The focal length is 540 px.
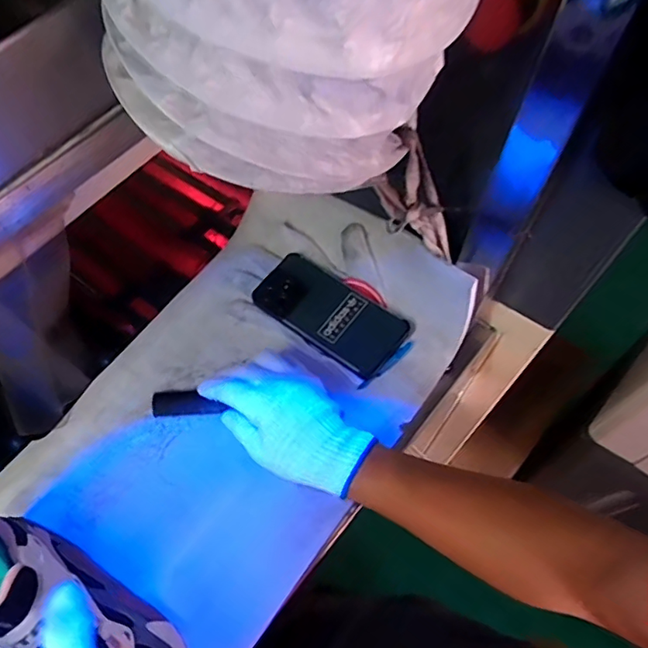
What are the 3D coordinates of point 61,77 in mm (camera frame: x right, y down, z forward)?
(-291, -268, 590)

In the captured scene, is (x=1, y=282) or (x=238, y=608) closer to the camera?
(x=1, y=282)

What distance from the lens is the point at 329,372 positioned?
0.579m

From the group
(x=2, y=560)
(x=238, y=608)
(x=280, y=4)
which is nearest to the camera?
(x=280, y=4)

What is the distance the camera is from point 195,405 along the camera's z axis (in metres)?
0.541

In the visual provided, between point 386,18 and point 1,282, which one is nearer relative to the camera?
point 386,18

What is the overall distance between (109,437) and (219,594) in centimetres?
19.6

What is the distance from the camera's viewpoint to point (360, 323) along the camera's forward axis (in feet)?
1.931

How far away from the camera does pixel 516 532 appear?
17.74 inches

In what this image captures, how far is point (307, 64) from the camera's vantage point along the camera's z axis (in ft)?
0.903

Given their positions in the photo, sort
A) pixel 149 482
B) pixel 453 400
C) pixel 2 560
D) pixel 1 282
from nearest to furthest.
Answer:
pixel 2 560, pixel 1 282, pixel 149 482, pixel 453 400

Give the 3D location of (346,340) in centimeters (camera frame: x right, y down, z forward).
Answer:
(2.1, 2.1, 57.8)

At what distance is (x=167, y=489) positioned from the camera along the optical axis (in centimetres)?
50.7

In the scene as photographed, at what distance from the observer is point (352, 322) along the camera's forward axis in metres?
0.588

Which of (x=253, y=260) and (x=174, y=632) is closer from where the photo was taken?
(x=174, y=632)

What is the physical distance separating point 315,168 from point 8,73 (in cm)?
44.5

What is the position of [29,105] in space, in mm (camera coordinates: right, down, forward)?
(-337, -246, 603)

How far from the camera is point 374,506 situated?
1.577 ft

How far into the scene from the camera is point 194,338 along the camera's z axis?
0.591 metres

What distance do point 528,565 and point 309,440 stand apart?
0.206 metres

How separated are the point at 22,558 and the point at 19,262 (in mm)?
228

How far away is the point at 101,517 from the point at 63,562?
84mm

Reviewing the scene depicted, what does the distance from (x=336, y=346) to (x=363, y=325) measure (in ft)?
0.123
